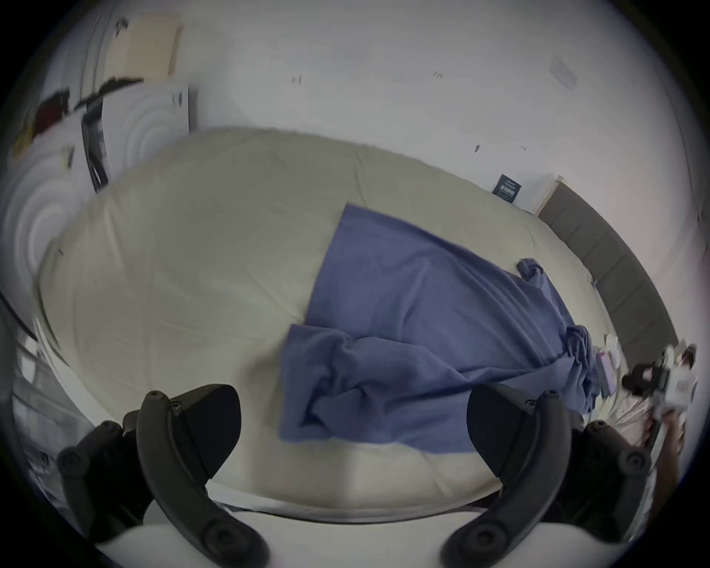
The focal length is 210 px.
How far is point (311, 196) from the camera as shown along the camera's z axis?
390 mm

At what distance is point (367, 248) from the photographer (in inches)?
12.43

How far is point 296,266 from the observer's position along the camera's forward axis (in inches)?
10.57

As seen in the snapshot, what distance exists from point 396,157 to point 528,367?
0.883 m

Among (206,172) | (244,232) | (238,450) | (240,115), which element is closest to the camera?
(238,450)

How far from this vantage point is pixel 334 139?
0.784 m

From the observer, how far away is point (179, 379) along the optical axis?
14.8 centimetres

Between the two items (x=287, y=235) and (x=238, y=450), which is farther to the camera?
(x=287, y=235)

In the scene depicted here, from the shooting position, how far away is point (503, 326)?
0.281 meters

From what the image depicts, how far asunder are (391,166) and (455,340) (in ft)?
2.089

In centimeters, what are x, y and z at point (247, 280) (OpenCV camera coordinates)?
(-13.3, -0.5, 23.8)

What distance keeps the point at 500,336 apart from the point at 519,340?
0.041 m

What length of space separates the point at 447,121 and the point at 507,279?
0.920 meters

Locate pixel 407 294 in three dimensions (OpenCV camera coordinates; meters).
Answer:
(0.069, 0.013, 0.273)

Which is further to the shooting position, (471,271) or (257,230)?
(471,271)

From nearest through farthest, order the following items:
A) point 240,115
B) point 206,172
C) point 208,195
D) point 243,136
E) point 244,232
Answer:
point 244,232, point 208,195, point 206,172, point 243,136, point 240,115

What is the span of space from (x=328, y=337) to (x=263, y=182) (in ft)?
1.254

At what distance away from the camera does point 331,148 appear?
66.6cm

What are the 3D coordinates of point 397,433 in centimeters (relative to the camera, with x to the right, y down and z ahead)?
(4.0, 13.9, 16.2)

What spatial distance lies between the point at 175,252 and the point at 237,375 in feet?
0.699

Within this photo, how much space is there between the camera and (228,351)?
0.182 metres

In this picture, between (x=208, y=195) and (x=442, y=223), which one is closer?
(x=208, y=195)

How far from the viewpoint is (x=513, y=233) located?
0.569 metres
